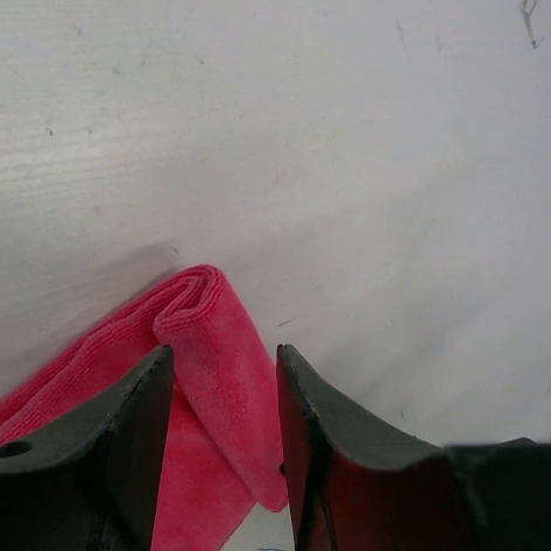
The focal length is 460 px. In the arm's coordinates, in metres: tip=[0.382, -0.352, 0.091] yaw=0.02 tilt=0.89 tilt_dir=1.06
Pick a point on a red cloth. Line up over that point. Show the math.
Red cloth: at (224, 446)
Going straight down, the gripper lands at: (163, 320)
Offset right in the image ≈ 0.033 m
Offset up in the image ≈ -0.069 m
Image right, in the arm's axes = (cos(yaw), sin(yaw)) = (cos(0.02), sin(0.02)) = (1.000, 0.020)
Image up, in the arm's axes = (-sin(yaw), cos(yaw)) = (-0.020, 1.000)
Move = offset right × image right + offset up × image up = 0.033 × (1.000, 0.020) + (-0.069) × (-0.020, 1.000) = (0.034, -0.068) m
Goal = tip + move = (0.382, -0.352) + (0.034, -0.068) = (0.416, -0.420) m
Length of the move = √(0.034² + (-0.068)²) = 0.076 m
Lined up already (within 0.02 m)? 0.076 ≥ 0.02, so no
